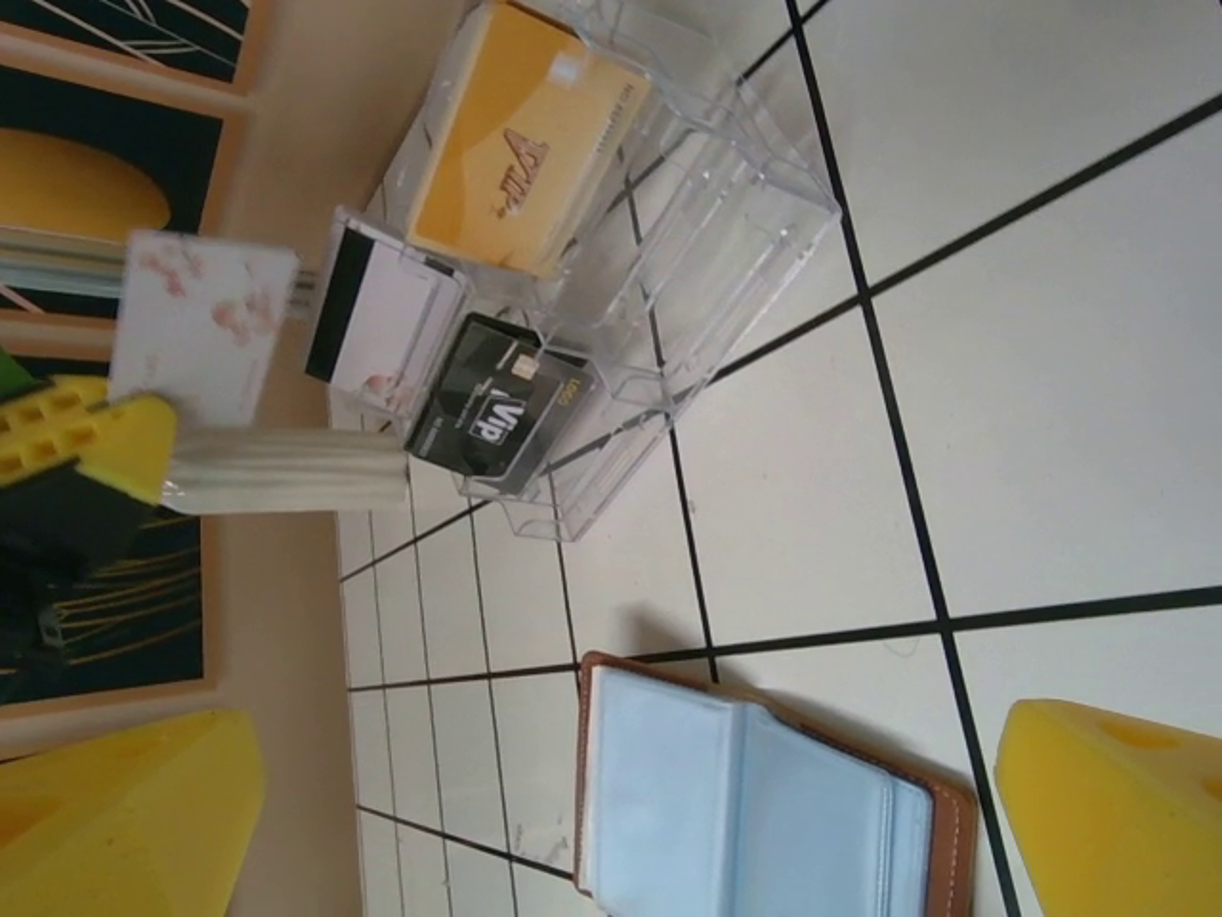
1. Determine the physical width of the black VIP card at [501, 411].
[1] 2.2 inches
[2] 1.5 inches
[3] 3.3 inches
1
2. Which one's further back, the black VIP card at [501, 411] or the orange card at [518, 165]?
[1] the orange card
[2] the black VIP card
2
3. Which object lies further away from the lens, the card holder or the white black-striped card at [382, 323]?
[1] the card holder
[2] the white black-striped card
2
